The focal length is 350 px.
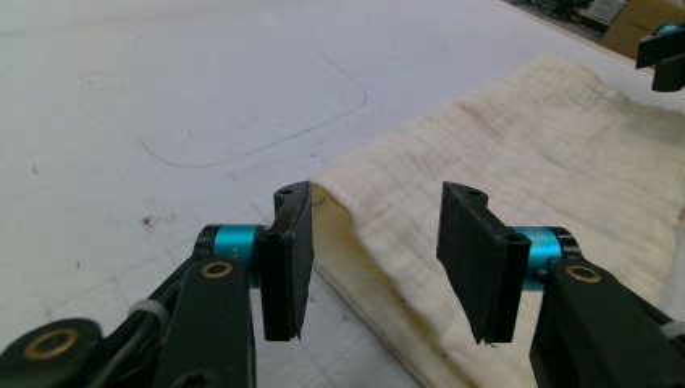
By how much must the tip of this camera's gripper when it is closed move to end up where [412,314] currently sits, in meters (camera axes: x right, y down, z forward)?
(0.018, 0.040, 0.024)

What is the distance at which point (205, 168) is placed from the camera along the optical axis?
0.556 feet

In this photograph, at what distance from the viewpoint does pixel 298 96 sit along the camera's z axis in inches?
8.88

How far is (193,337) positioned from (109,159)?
0.145 metres

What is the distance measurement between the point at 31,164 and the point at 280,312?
0.495ft

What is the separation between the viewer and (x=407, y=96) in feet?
0.823

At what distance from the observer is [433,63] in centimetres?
29.7

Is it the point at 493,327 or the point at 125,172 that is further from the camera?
the point at 125,172

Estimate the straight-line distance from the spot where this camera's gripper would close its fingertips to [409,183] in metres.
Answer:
0.068

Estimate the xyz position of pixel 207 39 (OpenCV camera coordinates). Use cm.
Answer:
(-9.9, -11.3, 25.4)

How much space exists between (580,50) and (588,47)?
26mm

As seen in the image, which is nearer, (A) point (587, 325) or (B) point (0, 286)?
(A) point (587, 325)

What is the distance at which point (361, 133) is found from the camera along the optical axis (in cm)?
21.1

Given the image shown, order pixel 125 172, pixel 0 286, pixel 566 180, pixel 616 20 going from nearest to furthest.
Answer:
pixel 0 286
pixel 125 172
pixel 566 180
pixel 616 20

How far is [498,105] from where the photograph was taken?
0.258 meters

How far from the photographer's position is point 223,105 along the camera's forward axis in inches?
8.05

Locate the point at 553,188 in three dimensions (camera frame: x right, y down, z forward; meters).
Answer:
(0.126, -0.003, 0.209)

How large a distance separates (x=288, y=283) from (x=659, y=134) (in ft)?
1.145

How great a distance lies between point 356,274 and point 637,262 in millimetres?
150

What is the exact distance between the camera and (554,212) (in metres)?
0.194

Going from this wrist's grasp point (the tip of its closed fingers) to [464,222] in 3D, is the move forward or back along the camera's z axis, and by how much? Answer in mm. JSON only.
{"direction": "back", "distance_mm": 26}

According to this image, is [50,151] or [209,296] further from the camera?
[50,151]

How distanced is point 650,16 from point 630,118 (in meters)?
2.850

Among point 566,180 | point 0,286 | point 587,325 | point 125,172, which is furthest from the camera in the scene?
point 566,180

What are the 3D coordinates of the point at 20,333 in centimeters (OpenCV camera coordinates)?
(-10.1, 4.4, 10.9)

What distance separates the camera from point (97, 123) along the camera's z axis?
0.176 metres

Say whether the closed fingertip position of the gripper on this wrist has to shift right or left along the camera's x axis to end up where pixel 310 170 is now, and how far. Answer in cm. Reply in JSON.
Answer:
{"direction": "left", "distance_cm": 2.6}
